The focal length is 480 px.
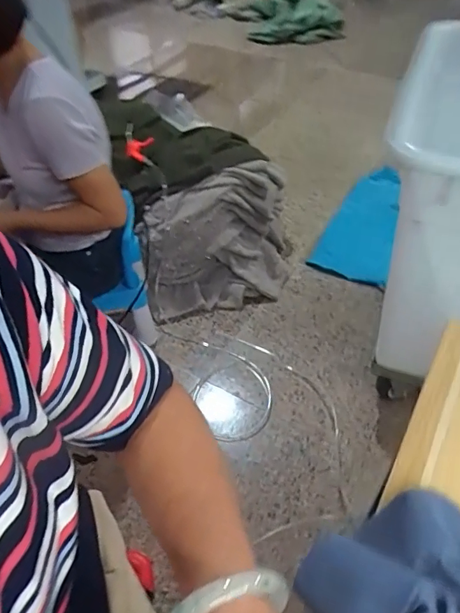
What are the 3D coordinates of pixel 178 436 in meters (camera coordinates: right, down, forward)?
(-0.038, 0.096, 0.355)

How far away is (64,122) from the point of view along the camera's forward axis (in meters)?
0.883

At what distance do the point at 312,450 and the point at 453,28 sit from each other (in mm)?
1180

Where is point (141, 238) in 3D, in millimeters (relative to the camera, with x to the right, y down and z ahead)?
(-263, -201, 1424)

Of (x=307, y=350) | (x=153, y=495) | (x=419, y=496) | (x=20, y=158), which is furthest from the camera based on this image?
(x=307, y=350)

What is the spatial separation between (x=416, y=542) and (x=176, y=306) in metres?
1.230

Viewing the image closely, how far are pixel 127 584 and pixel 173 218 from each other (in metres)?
1.099

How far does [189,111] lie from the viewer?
217.9 cm

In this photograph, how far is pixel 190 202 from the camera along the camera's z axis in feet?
4.657

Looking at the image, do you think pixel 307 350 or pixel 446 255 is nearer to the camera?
pixel 446 255

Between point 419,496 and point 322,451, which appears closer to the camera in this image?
point 419,496

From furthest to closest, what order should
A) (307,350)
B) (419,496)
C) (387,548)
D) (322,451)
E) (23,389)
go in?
(307,350), (322,451), (419,496), (387,548), (23,389)

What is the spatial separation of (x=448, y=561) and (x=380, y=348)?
3.532 ft

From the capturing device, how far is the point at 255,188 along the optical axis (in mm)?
1481

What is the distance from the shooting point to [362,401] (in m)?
1.324

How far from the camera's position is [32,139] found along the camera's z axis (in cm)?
92.2

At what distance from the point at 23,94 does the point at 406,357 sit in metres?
1.114

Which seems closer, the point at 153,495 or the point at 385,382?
the point at 153,495

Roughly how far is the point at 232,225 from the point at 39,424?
4.180 ft

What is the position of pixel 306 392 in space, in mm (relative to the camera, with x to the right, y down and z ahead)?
(210, 237, 1332)

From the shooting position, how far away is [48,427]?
0.278 meters

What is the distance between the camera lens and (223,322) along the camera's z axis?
1.504 metres

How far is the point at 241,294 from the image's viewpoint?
5.041 feet
